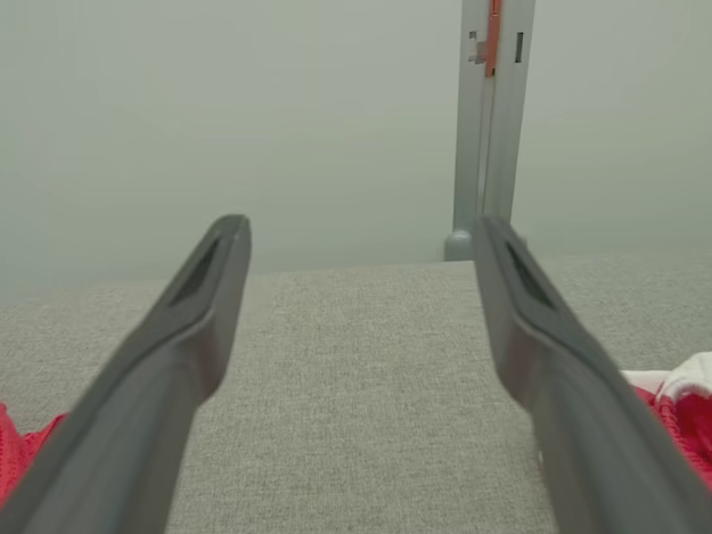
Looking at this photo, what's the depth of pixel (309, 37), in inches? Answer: 24.1 in
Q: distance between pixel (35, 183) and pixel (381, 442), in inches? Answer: 23.9 in
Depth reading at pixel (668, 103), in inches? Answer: 26.2 in
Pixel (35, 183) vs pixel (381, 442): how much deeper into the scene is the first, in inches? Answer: 15.7 in
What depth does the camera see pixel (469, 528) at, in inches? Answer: 9.6 in
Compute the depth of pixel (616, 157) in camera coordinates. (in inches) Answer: 27.5 in
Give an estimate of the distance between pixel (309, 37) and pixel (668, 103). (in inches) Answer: 17.4 in
